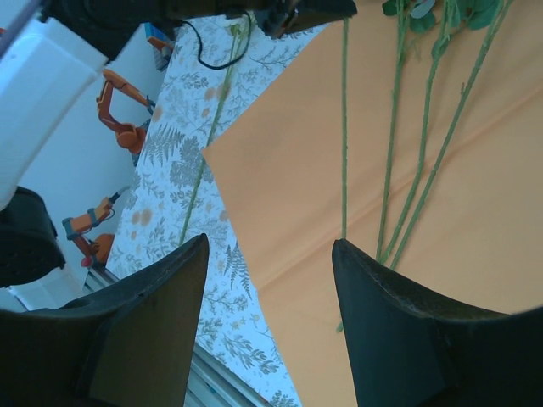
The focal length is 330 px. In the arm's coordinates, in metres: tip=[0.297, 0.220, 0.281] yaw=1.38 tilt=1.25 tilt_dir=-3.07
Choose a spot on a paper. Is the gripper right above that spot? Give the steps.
Paper: pixel (473, 249)
Going straight down, the gripper lands at: (426, 278)
Offset right in the picture: about 0.048 m
Offset up in the picture: about 0.026 m
Picture right, in the arm's axes = (cos(yaw), sin(yaw)) = (cos(1.38), sin(1.38)) = (0.190, 0.982)
Picture up, in the arm's axes = (-sin(yaw), cos(yaw)) = (-0.982, 0.190)
Move = offset right * picture right + offset up * picture up = 0.048 * (0.190, 0.982) + 0.026 * (-0.982, 0.190) = (-0.016, 0.052) m
New position = tip + move = (0.297, 0.220) + (-0.016, 0.052) = (0.281, 0.272) m
Length of the move = sqrt((-0.016)^2 + 0.052^2) = 0.054 m
Lined up (within 0.02 m)? 0.054 >= 0.02, so no
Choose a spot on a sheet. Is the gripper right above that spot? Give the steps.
Sheet: pixel (234, 334)
Going straight down, the gripper lands at: (426, 278)
Offset right in the picture: about -0.278 m
Offset up in the picture: about -0.071 m
Picture right, in the arm's axes = (cos(yaw), sin(yaw)) = (cos(1.38), sin(1.38)) = (0.190, 0.982)
Picture up, in the arm's axes = (-sin(yaw), cos(yaw)) = (-0.982, 0.190)
Move = offset right * picture right + offset up * picture up = -0.278 * (0.190, 0.982) + (-0.071) * (-0.982, 0.190) = (0.017, -0.286) m
New position = tip + move = (0.297, 0.220) + (0.017, -0.286) = (0.314, -0.066) m
Length of the move = sqrt(0.017^2 + (-0.286)^2) = 0.287 m
Lined up (within 0.02 m)? 0.287 >= 0.02, so no
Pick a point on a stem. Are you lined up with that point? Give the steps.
Stem: pixel (478, 65)
Going straight down, the gripper lands at: (426, 278)
Offset right in the picture: about 0.084 m
Offset up in the picture: about 0.216 m
Picture right, in the arm's axes = (cos(yaw), sin(yaw)) = (cos(1.38), sin(1.38)) = (0.190, 0.982)
Picture up, in the arm's axes = (-sin(yaw), cos(yaw)) = (-0.982, 0.190)
Move = offset right * picture right + offset up * picture up = 0.084 * (0.190, 0.982) + 0.216 * (-0.982, 0.190) = (-0.196, 0.124) m
New position = tip + move = (0.297, 0.220) + (-0.196, 0.124) = (0.101, 0.344) m
Length of the move = sqrt((-0.196)^2 + 0.124^2) = 0.232 m
Lined up (within 0.02 m)? 0.232 >= 0.02, so no
